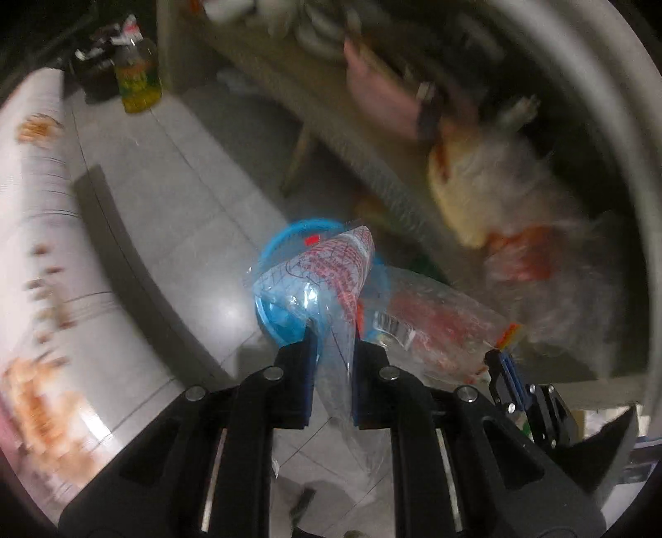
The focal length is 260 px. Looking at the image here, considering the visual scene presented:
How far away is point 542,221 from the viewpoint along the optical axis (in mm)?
285

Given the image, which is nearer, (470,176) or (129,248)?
(470,176)

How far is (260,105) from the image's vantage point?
0.759 m

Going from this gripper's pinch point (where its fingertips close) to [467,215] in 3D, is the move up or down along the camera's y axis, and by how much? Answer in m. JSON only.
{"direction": "up", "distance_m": 0.108}

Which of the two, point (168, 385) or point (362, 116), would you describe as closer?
point (168, 385)

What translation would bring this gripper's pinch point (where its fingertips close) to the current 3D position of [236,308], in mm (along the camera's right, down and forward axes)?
(-235, 76, 454)

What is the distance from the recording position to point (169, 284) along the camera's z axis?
53.7 cm

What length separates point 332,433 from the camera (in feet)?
1.894

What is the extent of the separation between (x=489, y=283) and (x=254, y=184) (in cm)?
63.1

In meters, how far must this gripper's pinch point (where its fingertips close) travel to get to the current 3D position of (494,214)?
0.316

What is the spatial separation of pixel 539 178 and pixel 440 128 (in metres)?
0.201

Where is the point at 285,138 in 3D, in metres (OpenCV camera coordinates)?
(-0.155, -0.409, 0.755)

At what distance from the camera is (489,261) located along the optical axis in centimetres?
33.1

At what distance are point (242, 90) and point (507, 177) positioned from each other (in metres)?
0.869

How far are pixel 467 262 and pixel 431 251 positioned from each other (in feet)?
0.216

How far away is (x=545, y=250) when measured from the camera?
0.316m

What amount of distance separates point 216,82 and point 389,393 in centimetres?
109.4

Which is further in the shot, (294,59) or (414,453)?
(294,59)

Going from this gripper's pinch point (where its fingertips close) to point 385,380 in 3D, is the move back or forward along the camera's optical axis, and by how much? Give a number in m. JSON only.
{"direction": "back", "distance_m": 0.056}

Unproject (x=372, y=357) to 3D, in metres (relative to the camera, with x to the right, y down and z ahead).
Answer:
(0.015, 0.036, 0.093)

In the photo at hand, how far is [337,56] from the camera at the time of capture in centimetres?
38.7

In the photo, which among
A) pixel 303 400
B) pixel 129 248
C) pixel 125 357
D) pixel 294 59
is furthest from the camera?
pixel 129 248

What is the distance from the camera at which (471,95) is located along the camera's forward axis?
433 mm

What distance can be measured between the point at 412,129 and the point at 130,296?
716 millimetres

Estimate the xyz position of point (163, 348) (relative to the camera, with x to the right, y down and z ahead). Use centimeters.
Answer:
(-41.1, 20.7, 49.4)

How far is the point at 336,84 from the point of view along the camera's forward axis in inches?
15.31

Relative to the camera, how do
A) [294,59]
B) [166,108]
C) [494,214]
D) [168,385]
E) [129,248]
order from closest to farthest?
[168,385]
[494,214]
[294,59]
[129,248]
[166,108]
